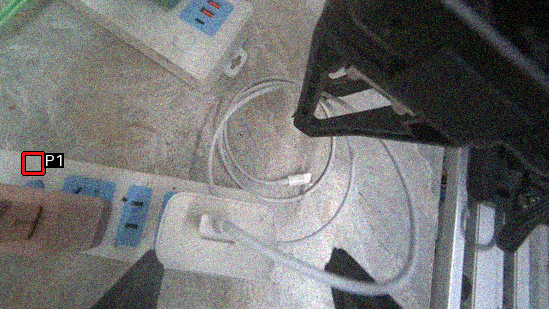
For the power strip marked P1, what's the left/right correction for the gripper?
0.160 metres to the left, roughly.
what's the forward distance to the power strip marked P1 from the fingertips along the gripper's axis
0.081 metres forward.
